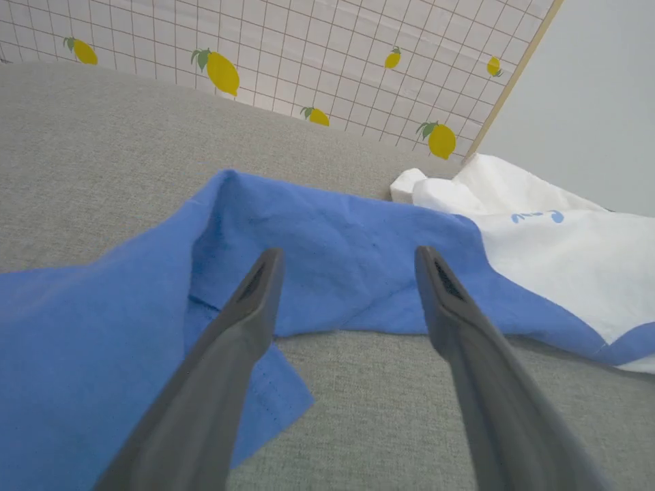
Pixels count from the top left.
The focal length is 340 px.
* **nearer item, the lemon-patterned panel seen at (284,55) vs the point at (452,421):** the point at (452,421)
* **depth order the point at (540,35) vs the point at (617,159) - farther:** the point at (617,159)
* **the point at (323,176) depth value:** 27.6 cm
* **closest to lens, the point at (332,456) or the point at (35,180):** the point at (332,456)
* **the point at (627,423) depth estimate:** 18.1 cm
